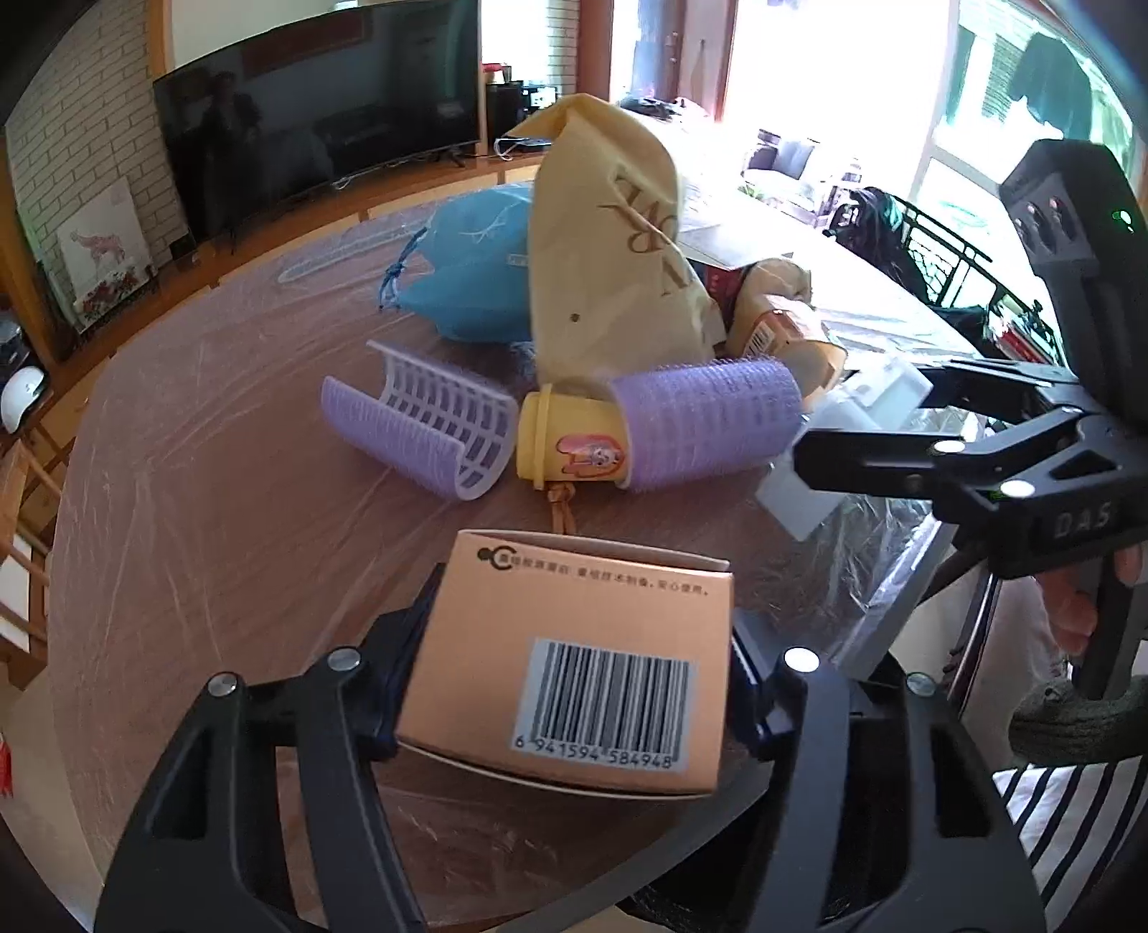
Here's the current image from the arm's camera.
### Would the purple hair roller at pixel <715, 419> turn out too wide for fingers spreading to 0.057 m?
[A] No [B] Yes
[A] No

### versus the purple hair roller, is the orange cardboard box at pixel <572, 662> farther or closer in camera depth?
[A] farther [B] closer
[B] closer

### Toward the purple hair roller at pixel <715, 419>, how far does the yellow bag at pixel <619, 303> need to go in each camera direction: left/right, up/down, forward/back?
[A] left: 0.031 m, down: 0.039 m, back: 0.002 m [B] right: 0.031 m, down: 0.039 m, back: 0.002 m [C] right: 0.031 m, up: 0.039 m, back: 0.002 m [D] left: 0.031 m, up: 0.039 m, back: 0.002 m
[B] right: 0.031 m, down: 0.039 m, back: 0.002 m

